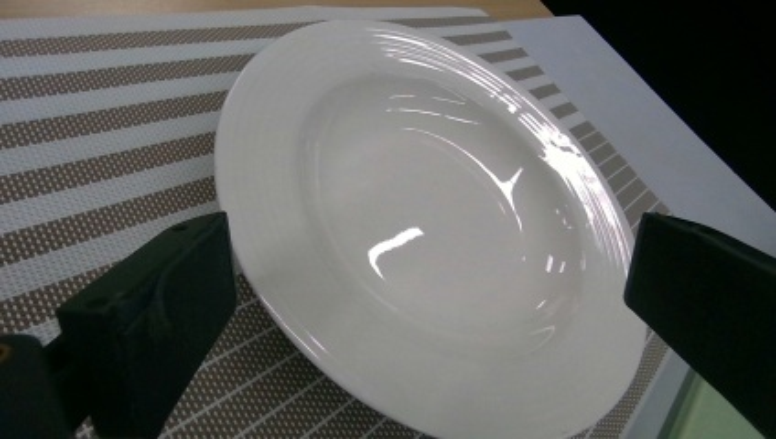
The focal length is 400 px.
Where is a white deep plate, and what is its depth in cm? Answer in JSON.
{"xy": [432, 238], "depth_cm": 19.7}
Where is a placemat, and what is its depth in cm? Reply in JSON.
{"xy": [118, 83], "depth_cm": 17.4}
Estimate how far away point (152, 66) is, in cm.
18.6
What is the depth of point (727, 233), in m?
0.35
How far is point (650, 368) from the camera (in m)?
0.22
